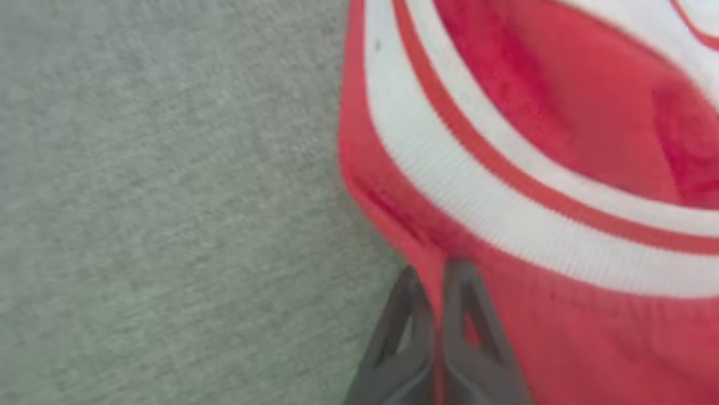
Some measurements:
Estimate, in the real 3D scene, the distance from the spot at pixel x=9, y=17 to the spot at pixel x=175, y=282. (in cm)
Looks like 6.8 centimeters.
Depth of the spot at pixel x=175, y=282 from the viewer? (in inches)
Somewhere near 4.6 inches.
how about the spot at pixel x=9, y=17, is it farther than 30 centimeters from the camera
no
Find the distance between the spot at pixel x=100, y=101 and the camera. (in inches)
Close to 5.0 inches.
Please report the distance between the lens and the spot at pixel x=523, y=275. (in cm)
Roughly 9.7 centimeters.
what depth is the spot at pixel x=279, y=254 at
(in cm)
It's roughly 11.6 centimeters from the lens.
